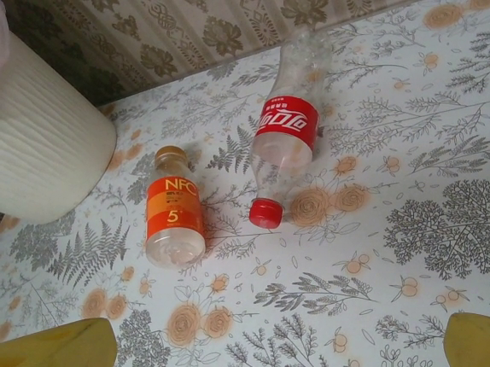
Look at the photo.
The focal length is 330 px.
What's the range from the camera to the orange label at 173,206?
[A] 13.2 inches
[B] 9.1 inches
A
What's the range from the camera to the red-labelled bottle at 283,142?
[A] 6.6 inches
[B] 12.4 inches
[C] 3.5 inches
B
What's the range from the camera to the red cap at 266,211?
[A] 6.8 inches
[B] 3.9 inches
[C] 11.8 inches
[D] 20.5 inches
C
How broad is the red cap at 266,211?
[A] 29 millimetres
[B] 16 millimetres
A
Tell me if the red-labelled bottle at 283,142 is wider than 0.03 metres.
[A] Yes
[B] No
A
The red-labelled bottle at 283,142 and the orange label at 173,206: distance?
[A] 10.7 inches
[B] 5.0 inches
B
